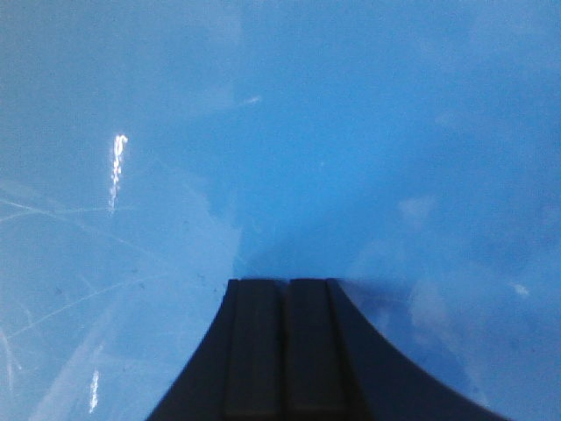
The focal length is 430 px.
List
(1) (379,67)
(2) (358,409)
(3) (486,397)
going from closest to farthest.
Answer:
(2) (358,409), (1) (379,67), (3) (486,397)

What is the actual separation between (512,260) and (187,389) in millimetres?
87

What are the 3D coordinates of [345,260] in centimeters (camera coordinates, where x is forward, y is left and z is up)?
(11.5, -1.8, -1.7)

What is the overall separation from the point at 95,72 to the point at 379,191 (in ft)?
0.243

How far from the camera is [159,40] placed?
0.100 meters

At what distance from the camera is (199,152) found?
0.109 meters

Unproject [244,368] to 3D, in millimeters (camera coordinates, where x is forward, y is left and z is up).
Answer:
(77, 6, -31)

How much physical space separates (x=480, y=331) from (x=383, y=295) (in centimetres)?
2.7

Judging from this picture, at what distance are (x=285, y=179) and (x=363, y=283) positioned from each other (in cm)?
3.5

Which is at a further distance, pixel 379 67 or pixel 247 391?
pixel 379 67

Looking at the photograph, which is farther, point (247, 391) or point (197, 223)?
point (197, 223)

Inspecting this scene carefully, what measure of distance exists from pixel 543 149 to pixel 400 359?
0.209ft

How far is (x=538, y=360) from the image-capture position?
0.119 metres

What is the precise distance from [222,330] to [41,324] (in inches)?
2.54

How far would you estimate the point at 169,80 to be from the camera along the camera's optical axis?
0.337 feet

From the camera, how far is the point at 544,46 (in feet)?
0.317

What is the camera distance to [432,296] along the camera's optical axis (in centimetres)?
11.6

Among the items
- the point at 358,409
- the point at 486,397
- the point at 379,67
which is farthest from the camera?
the point at 486,397

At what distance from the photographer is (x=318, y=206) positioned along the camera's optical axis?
11.3 centimetres

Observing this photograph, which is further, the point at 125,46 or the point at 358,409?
the point at 125,46

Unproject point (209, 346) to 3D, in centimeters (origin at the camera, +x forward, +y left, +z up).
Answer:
(8.3, 1.3, -2.9)

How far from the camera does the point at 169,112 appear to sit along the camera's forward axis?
0.346 ft

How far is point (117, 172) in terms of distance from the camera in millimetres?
110
